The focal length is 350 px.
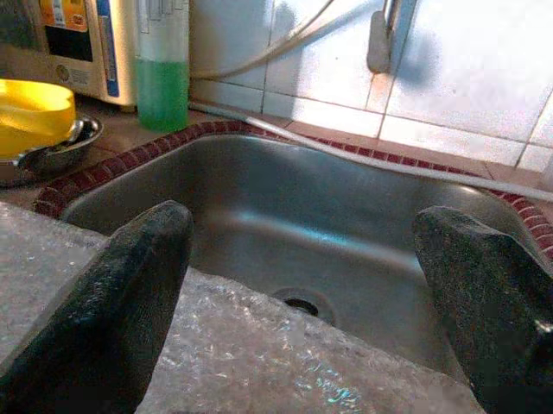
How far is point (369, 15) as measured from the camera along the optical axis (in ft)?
1.515

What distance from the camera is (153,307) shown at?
0.233 feet

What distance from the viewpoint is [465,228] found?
0.264 feet

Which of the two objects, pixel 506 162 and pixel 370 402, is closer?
pixel 370 402

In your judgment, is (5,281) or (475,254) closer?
(475,254)

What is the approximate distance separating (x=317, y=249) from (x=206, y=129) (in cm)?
23.0

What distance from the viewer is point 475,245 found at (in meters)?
0.074

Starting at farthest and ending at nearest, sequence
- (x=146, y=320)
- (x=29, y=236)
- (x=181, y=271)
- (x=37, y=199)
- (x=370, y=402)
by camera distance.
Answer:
(x=37, y=199), (x=29, y=236), (x=370, y=402), (x=181, y=271), (x=146, y=320)

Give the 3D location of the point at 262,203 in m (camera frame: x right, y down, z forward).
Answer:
(-0.020, 0.002, 0.520)

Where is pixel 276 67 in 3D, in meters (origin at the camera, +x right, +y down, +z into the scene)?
(0.001, -0.206, 0.530)

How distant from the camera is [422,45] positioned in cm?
45.6

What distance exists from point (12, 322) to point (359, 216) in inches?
16.12

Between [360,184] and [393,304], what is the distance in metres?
0.159

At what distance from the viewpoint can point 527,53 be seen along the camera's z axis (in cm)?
42.5

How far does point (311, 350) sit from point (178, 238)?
84 millimetres

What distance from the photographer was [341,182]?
0.471 metres

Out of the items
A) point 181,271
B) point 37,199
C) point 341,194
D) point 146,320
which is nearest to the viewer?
point 146,320

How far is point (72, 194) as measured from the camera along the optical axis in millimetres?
287

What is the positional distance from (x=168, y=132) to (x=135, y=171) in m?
0.092

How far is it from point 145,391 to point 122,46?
0.425 metres

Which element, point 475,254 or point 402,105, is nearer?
point 475,254

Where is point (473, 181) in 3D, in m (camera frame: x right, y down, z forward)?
(0.232, -0.024, 0.405)

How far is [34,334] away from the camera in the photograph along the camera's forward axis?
0.177ft
